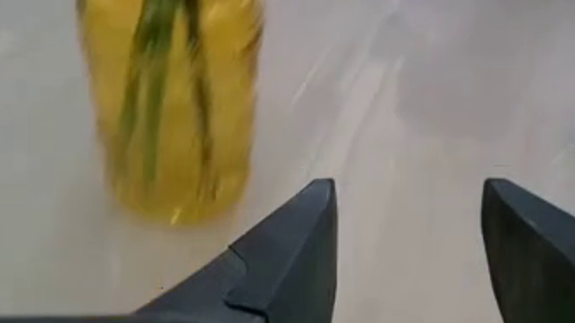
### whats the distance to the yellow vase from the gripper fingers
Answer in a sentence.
The yellow vase is 5.5 inches away.

